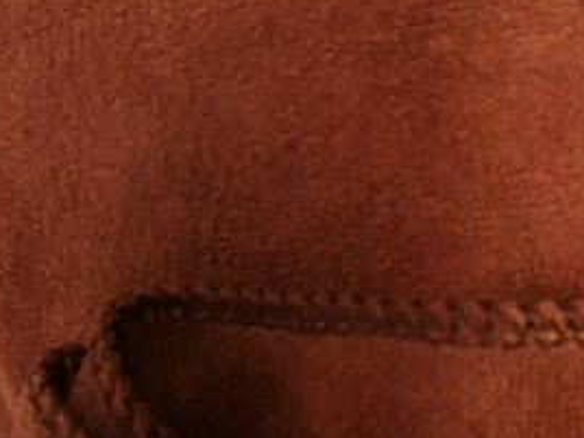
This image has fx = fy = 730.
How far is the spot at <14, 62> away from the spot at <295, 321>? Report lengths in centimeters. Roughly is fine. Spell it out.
eight centimetres
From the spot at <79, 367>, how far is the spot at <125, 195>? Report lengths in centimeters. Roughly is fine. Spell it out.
three centimetres
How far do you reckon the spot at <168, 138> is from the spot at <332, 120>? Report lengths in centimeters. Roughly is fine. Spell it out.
three centimetres
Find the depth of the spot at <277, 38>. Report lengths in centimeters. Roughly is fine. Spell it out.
eleven centimetres
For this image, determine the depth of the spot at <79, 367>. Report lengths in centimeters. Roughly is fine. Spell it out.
eleven centimetres
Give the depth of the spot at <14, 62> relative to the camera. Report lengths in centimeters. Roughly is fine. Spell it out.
fourteen centimetres
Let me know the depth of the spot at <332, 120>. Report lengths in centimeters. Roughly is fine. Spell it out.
eleven centimetres
